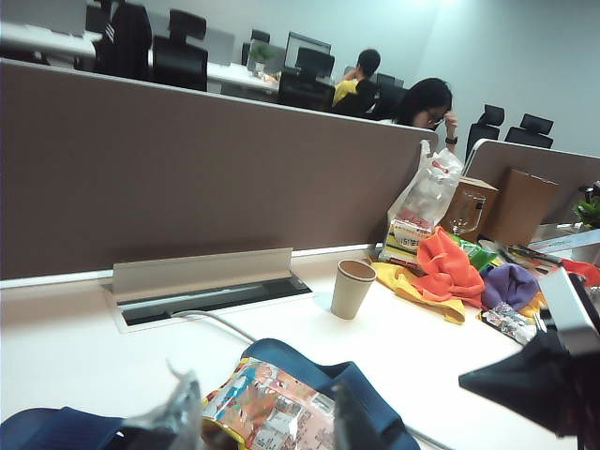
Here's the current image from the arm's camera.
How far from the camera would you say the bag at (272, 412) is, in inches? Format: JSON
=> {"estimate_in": 18.2}
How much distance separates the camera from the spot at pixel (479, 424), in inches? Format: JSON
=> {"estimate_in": 25.9}
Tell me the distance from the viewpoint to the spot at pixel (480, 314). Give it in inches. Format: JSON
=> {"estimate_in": 38.9}
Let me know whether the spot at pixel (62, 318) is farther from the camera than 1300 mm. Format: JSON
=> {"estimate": false}
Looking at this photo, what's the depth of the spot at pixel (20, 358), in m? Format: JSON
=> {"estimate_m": 0.560}
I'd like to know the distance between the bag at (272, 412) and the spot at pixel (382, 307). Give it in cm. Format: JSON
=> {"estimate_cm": 49.2}
